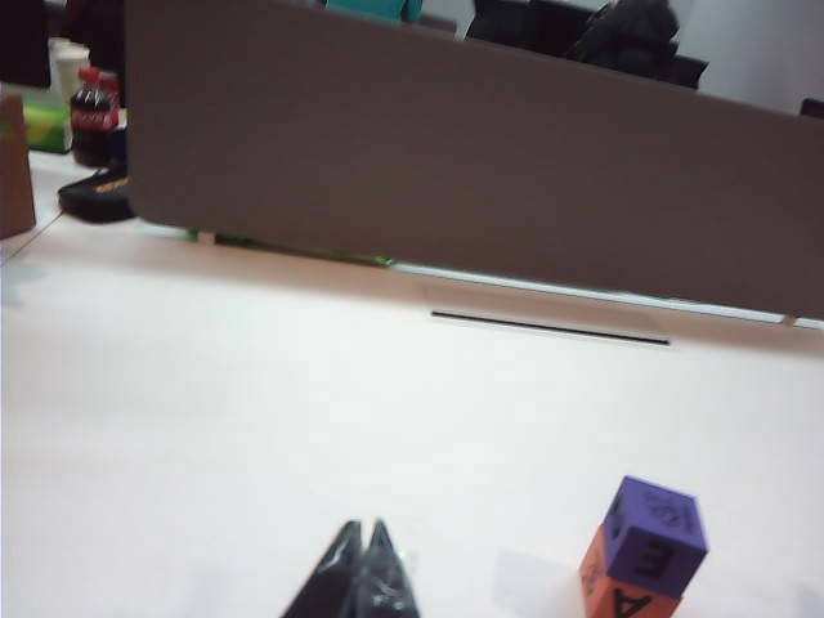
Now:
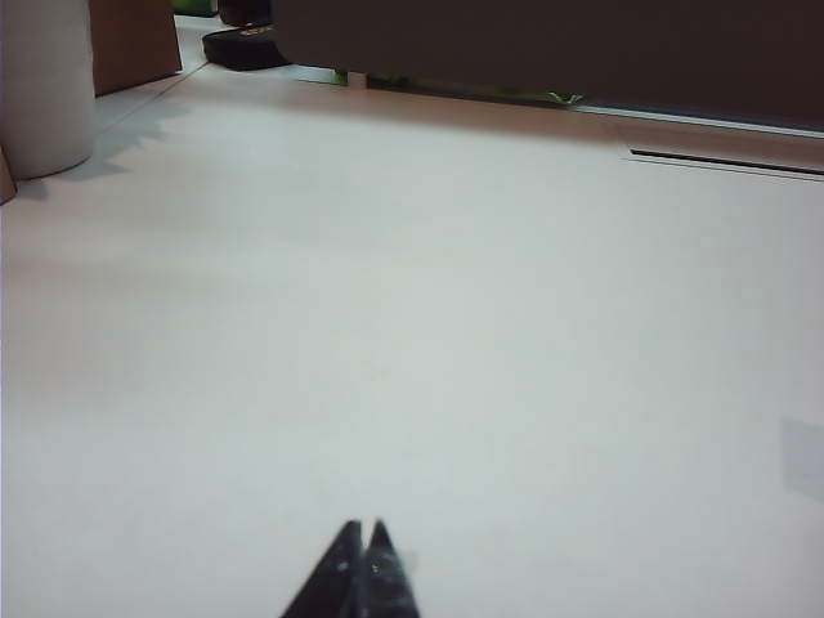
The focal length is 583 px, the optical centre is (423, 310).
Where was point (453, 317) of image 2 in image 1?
[275, 483]
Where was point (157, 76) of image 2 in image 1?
[13, 232]
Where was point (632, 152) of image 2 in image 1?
[432, 314]
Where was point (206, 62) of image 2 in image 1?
[61, 212]
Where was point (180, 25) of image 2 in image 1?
[36, 165]
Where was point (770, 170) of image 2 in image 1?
[531, 329]
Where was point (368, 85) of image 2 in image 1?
[217, 242]
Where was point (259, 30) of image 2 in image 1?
[114, 184]
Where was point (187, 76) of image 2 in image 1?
[42, 230]
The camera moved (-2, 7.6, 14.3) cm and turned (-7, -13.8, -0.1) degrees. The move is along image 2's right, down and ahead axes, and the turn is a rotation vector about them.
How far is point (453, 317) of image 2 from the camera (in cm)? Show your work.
In image 1: (275, 483)
Lens distortion: small
Without the rotation = (275, 483) rotated by (7, 13.8, 0.1) degrees = (420, 403)
Shift in y = 403 − 317 = 86 px
Pixels from centre = 403 − 310 = 93 px
Depth = (focal length × move down − pixels from centre × move ahead) ÷ shift = (583 × 7.6 − 93 × 14.3) ÷ 86 = (4430.8 − 1329.9) ÷ 86 = 3100.9 ÷ 86 = 36.1 cm
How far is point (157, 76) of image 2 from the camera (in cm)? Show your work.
In image 1: (13, 232)
Lens distortion: small
Without the rotation = (13, 232) rotated by (7, 13.8, 0.1) degrees = (189, 172)
Shift in y = 172 − 76 = 96 px
Pixels from centre = 172 − 310 = -138 px
Depth = (focal length × move down − pixels from centre × move ahead) ÷ shift = (583 × 7.6 − (-138) × 14.3) ÷ 96 = (4430.8 − (-1973.4)) ÷ 96 = 6404.2 ÷ 96 = 66.7 cm
